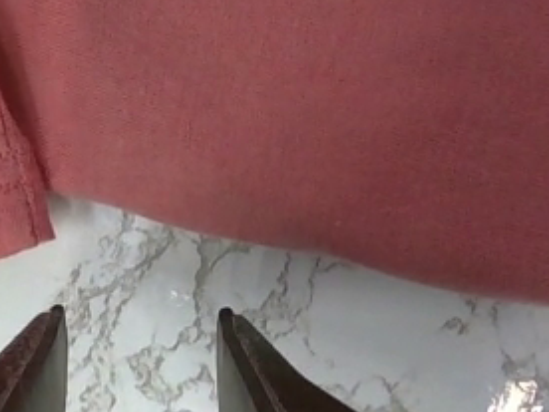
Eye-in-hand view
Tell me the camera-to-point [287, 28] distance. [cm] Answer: roughly 13.9 centimetres
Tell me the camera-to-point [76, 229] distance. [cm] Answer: roughly 16.5 centimetres
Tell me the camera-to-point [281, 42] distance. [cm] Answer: roughly 14.0 centimetres
